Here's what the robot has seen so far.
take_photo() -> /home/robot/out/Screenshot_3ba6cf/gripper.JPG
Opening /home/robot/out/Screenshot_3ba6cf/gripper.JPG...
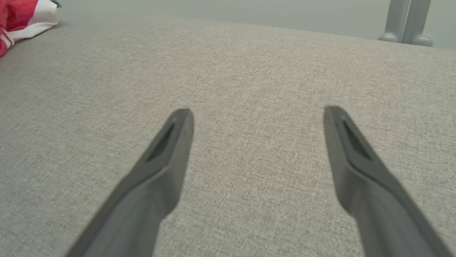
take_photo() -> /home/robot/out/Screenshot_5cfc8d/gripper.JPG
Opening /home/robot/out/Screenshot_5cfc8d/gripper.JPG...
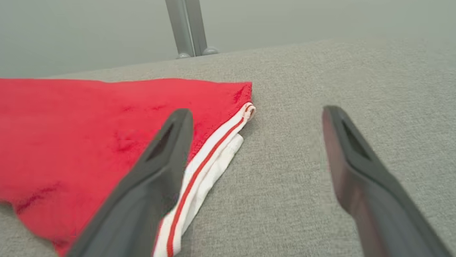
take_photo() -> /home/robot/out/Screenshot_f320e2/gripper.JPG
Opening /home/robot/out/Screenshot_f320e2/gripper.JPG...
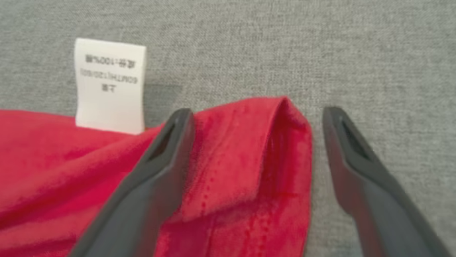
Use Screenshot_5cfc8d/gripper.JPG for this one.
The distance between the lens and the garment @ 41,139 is 0.297 m.
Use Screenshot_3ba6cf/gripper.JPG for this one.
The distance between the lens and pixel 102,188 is 0.226 m.
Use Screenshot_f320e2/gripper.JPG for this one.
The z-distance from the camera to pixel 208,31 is 0.143 m.
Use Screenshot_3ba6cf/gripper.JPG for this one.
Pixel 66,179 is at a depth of 0.236 m.
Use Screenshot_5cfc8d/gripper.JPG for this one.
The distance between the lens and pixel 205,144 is 0.277 m.
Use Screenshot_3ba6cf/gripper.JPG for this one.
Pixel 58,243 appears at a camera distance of 0.202 m.
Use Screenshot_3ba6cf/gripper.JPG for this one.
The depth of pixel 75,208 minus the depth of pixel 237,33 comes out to -0.186 m.
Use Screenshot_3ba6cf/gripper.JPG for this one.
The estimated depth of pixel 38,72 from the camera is 0.358 m.
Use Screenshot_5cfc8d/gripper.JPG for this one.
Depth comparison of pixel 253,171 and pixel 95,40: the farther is pixel 95,40.
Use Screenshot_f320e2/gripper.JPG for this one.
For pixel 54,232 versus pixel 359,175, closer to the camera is pixel 359,175.
